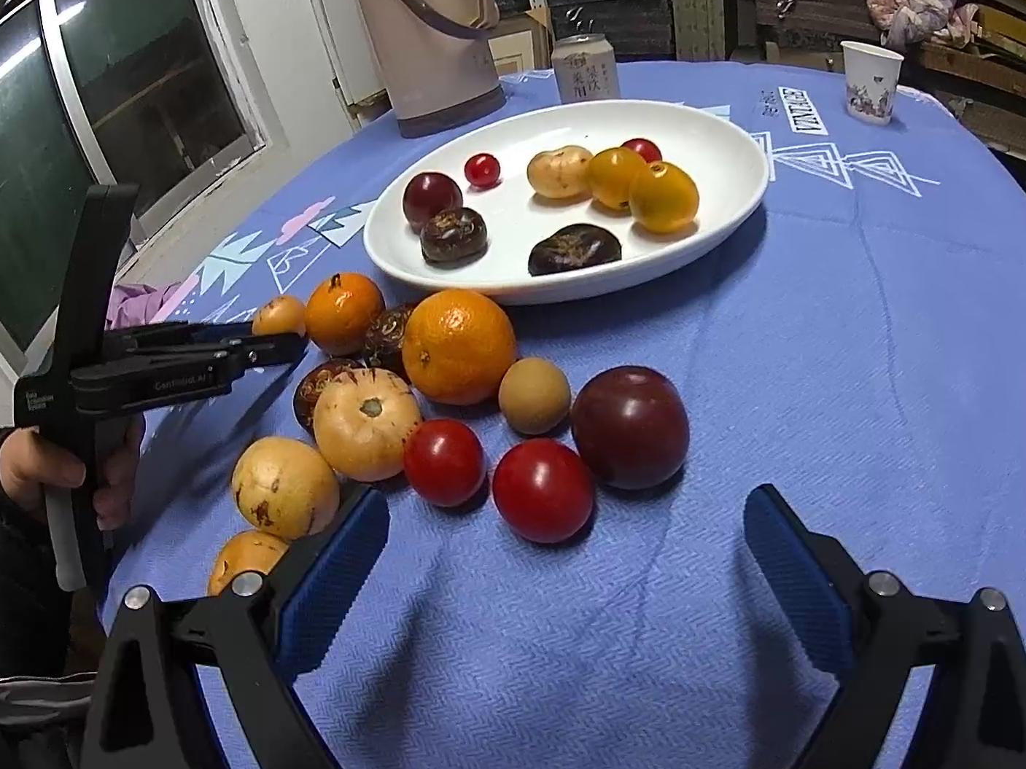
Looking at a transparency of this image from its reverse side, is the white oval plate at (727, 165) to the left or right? left
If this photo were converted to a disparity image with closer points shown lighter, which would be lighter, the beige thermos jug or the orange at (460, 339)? the orange
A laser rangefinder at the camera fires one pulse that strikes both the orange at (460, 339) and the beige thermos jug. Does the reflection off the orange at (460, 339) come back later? no
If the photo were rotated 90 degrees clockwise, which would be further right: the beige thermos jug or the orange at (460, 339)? the beige thermos jug
